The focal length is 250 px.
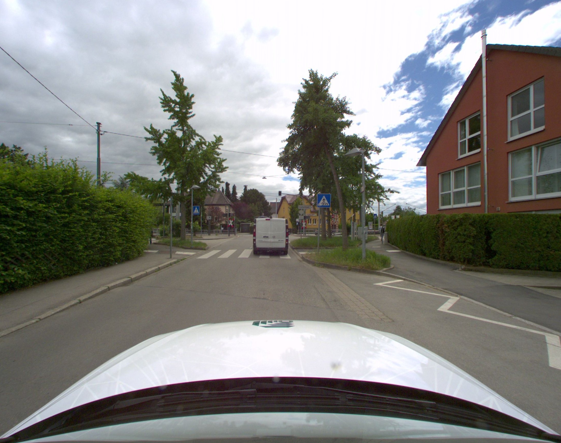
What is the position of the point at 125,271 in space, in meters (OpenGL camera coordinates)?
(-5.03, -1.60, -7.78)

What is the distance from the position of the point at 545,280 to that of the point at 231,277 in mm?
8784

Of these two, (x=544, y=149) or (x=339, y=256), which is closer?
(x=339, y=256)

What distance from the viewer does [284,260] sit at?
1108 cm

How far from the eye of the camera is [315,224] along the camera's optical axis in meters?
68.2

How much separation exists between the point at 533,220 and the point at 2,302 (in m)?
14.3

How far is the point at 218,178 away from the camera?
2101 centimetres

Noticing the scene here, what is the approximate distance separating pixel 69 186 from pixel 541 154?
57.0 feet

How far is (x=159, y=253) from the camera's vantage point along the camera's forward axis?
1292 cm

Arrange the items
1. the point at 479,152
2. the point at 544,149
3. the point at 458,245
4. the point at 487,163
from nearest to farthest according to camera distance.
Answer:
the point at 458,245 → the point at 544,149 → the point at 487,163 → the point at 479,152

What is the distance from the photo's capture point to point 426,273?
25.6ft

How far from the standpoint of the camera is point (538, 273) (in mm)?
8372

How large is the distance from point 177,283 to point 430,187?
54.8ft

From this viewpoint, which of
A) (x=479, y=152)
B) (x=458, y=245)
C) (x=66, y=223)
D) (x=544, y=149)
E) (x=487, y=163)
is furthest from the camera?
(x=479, y=152)

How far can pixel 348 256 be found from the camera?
31.0 feet

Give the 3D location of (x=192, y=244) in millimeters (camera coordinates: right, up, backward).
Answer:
(-5926, -1511, -16352)

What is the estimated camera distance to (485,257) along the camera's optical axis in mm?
9210

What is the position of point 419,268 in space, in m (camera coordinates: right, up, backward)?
(4.64, -1.58, -8.61)

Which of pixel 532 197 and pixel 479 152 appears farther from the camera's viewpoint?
pixel 479 152

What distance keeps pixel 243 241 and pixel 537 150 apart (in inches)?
772

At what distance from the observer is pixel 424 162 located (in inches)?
691

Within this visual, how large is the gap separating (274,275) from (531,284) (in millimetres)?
6649

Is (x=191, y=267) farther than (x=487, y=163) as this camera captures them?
No
